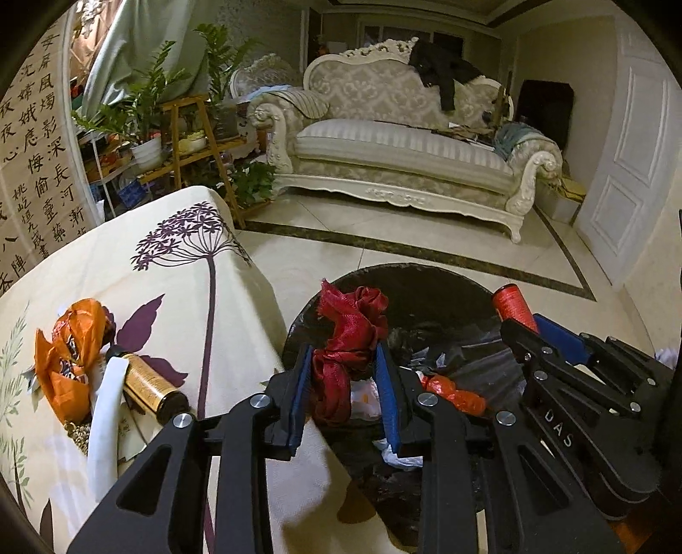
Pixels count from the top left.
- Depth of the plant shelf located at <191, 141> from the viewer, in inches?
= 35
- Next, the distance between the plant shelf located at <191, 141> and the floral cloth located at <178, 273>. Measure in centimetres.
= 109
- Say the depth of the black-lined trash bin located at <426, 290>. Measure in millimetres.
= 333
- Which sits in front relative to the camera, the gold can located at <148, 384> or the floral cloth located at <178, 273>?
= gold can
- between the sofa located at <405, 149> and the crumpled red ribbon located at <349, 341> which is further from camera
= sofa
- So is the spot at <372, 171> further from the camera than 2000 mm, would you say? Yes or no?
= no
